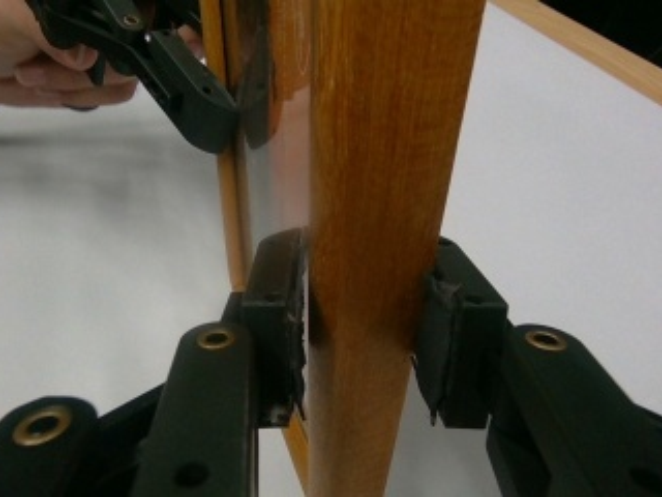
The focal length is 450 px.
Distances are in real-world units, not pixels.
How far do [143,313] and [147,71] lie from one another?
0.407 ft

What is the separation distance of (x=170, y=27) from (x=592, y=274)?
0.246 metres

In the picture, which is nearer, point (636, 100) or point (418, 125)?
point (418, 125)

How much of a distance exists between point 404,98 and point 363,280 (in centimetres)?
3.1

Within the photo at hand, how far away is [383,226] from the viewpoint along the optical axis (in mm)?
74

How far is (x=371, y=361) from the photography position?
0.088 m

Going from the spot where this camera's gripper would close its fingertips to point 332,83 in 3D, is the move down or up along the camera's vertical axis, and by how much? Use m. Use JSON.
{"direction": "up", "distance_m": 0.030}

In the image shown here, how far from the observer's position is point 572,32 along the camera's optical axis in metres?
0.489

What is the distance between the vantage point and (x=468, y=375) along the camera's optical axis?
0.251 ft

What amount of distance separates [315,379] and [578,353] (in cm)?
4.9

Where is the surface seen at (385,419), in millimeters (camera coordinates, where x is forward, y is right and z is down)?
(99, 12, 38)

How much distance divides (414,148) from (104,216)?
25.1 centimetres

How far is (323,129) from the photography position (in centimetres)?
6.7

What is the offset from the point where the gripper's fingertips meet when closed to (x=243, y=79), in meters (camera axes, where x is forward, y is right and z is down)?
(0.031, -0.032, -0.061)

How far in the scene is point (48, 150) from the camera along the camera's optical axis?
31.0 centimetres

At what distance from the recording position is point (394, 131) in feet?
0.217

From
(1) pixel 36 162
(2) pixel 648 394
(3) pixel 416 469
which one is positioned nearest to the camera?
(3) pixel 416 469

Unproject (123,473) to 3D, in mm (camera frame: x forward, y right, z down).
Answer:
(61, -29, 31)

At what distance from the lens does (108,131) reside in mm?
327

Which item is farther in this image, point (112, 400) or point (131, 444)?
point (112, 400)

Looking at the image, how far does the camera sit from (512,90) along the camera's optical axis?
372 millimetres

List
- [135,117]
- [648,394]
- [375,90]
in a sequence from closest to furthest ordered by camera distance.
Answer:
1. [375,90]
2. [648,394]
3. [135,117]

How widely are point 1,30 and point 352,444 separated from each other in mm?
216

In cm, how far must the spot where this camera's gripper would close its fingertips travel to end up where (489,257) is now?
16.4

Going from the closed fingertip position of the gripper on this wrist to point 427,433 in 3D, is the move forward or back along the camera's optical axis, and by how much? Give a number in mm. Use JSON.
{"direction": "forward", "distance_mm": 77}

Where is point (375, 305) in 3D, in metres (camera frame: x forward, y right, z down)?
(0.081, 0.008, 0.010)

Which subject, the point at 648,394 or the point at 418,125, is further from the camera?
the point at 648,394
